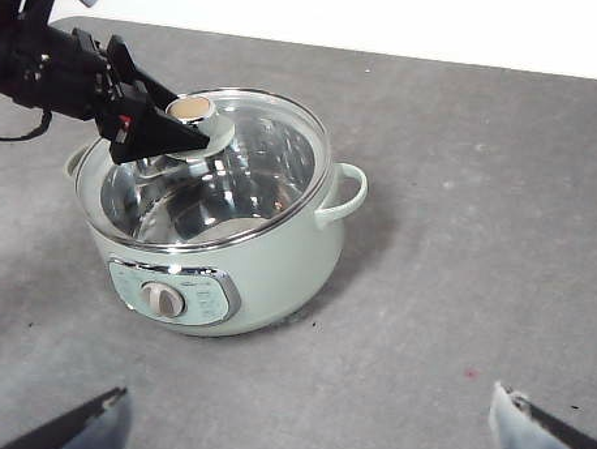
Input: Measure the gap from the fingertips to the knob at (163, 298).
Output: The Euclidean distance from the gripper fingertips to the knob at (163, 298) is 39.2 centimeters.
Input: how far left-right is the pot at (187, 255) relative to the hand
Output: The side-to-side move that centers the gripper on the pot at (187, 255) is 11.0 centimeters left.
Input: How far in the gripper's pointing direction does the pot at (187, 255) lie beyond the fingertips?
Output: To be level with the pot at (187, 255), the gripper must still advance 34.2 centimeters.
